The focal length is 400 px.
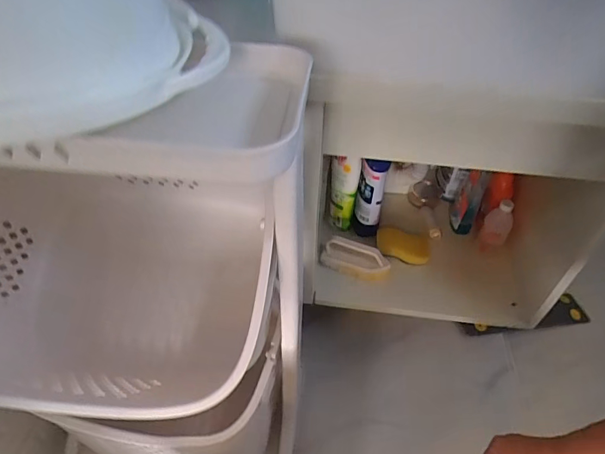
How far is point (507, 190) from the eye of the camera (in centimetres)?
81.6

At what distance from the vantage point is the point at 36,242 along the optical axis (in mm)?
576

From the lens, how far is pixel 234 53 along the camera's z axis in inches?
15.02

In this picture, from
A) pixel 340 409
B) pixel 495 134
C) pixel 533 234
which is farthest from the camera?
pixel 340 409

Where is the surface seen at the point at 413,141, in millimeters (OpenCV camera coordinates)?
(136, -105, 485)

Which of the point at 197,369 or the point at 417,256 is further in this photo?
the point at 417,256

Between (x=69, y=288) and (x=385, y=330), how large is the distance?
704 millimetres

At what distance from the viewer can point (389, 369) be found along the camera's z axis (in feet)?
3.12

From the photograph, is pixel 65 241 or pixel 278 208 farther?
pixel 65 241

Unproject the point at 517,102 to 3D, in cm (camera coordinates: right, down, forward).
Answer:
(23.9, -13.8, 43.6)

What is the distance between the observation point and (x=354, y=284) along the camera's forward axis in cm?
79.0

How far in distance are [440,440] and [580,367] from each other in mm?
424

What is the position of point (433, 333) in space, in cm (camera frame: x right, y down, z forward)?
(33.4, 27.2, 100.4)

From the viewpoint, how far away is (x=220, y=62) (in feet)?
1.03

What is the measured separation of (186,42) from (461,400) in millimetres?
920

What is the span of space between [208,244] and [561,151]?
0.48 metres

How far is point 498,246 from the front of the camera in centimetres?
80.8

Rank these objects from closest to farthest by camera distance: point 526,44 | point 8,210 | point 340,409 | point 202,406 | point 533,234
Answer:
point 202,406
point 526,44
point 8,210
point 533,234
point 340,409

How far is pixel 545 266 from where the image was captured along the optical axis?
77.1 cm

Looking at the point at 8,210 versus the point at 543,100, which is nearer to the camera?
the point at 543,100

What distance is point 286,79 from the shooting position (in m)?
0.39

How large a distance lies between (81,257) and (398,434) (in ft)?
2.35

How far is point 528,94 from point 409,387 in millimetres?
718
